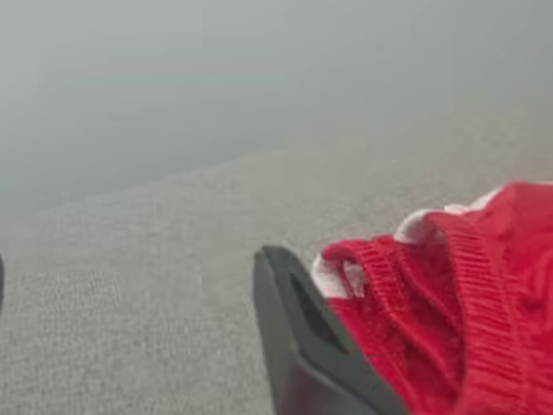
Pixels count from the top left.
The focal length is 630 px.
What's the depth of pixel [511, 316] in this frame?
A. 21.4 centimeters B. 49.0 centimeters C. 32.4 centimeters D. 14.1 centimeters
A
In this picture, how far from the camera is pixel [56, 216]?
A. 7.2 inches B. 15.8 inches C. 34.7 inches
B
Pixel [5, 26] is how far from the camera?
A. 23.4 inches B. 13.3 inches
A
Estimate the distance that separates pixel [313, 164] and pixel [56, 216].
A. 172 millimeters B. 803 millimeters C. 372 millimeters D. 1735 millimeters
A
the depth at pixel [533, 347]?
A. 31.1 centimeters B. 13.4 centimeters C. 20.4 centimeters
C
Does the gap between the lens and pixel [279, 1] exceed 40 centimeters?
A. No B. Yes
B
